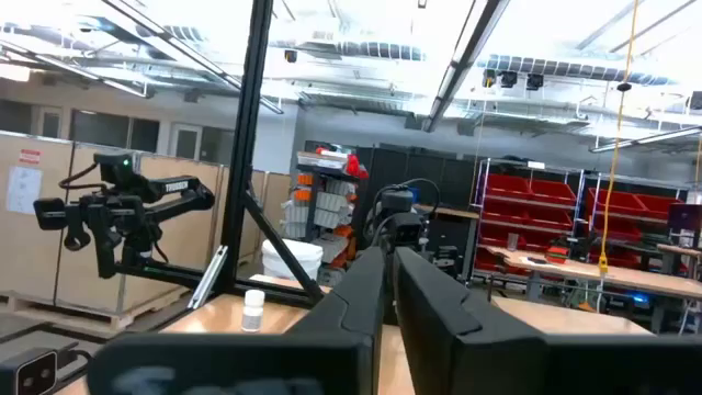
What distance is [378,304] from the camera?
0.070m

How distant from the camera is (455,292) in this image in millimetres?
74

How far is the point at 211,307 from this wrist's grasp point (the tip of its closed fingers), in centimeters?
69.7

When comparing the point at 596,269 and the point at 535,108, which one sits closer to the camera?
the point at 596,269

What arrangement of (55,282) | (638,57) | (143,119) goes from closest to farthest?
(55,282) → (638,57) → (143,119)

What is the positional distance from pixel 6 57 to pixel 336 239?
16.544ft

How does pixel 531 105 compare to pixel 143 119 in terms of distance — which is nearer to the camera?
pixel 531 105

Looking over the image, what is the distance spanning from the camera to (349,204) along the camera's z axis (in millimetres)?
3109

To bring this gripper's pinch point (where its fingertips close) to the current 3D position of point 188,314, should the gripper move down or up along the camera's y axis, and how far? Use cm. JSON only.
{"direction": "down", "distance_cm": 19.6}

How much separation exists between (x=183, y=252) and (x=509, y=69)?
3472 millimetres

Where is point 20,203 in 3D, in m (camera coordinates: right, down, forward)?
(-2.053, 0.022, 2.170)

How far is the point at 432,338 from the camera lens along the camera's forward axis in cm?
7.0

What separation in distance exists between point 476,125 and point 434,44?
1504 millimetres

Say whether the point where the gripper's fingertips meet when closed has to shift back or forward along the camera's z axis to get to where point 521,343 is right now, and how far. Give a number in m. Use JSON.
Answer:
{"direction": "back", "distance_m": 0.069}

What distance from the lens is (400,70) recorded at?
4122 mm

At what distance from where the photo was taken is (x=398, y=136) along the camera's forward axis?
4.715 m

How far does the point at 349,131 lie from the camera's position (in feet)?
15.544

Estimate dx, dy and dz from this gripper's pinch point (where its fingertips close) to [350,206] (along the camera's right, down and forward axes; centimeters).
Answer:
(-4.0, 4.2, 302.3)

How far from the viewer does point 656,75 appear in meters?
3.382

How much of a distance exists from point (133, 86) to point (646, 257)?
6.345m

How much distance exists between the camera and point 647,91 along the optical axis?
3727 millimetres

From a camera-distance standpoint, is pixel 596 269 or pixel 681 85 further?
pixel 681 85

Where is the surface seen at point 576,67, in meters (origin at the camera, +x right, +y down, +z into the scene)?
(2.184, -1.299, 3.461)

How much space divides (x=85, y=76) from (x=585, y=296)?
625.8 centimetres

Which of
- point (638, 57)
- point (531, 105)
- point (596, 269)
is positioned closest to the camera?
point (596, 269)

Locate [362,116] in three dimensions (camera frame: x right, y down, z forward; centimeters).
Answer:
(11.6, -110.5, 474.3)

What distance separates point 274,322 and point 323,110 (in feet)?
14.175
